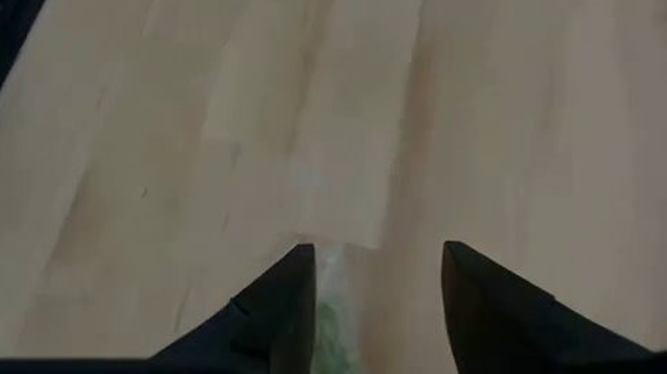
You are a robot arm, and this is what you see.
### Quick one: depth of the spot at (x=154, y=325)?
About 7.4 in.

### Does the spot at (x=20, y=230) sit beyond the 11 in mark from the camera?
No.

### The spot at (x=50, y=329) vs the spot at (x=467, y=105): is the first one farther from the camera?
No.

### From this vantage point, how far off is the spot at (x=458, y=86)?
About 8.9 in.

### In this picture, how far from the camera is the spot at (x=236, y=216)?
About 8.0 in.

